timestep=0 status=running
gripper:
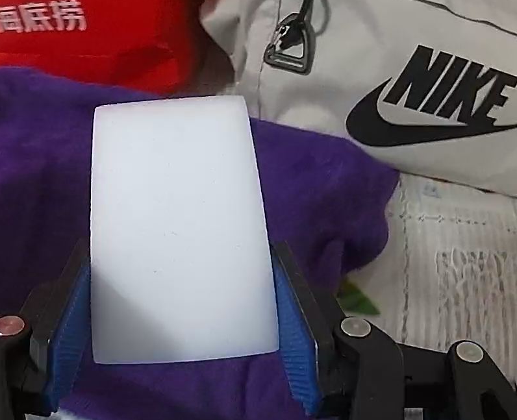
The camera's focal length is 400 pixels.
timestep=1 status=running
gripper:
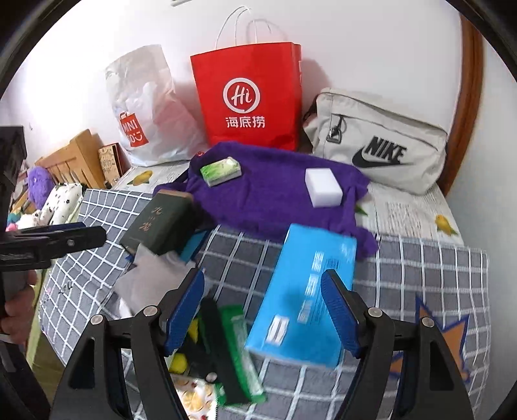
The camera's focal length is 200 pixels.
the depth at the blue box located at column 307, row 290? 18.3 cm
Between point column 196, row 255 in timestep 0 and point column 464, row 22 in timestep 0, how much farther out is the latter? 10.7 cm
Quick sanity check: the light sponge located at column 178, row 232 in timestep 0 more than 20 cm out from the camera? no
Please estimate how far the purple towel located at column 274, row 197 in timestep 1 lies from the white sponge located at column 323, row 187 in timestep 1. 9.0 cm
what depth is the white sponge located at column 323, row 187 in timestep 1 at 32.6 cm
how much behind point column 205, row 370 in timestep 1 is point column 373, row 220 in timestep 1 14.1 cm
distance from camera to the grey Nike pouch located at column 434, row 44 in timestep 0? 21.8 cm
